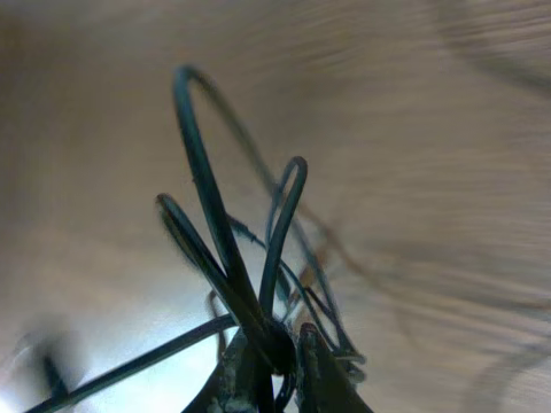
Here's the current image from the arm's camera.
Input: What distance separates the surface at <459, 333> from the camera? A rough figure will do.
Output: 23 cm
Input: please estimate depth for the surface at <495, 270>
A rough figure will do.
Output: 22 cm
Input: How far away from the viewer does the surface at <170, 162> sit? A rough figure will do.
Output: 38 cm
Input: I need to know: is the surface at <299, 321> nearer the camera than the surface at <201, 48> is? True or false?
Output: True
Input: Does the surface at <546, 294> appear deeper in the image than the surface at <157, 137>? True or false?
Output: False
